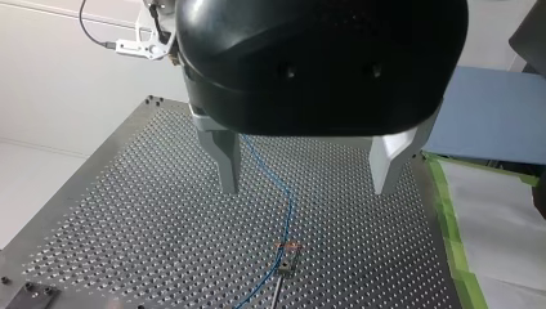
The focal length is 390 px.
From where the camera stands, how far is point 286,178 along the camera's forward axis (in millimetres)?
927

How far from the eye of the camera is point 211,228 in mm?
757

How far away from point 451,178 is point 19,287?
3.216ft

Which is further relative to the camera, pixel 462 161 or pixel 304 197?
pixel 462 161

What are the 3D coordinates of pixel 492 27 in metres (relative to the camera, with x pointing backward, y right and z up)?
(-1.516, 0.831, 0.538)

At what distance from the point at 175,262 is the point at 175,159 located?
30.7 cm

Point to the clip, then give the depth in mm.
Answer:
(292, 249), 535 mm

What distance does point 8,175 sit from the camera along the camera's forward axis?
1.74 metres

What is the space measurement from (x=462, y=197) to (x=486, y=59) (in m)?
0.88

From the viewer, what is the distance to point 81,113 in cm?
176.7

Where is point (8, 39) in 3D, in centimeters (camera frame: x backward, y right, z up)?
(-159.7, -110.1, 52.2)

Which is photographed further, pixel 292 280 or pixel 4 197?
pixel 4 197

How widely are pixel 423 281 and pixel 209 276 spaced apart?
39.5 cm

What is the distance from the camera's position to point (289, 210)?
83.5 centimetres

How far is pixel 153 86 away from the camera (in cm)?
164.8

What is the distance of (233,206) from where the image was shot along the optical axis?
0.82m

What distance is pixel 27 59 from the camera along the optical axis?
1639mm
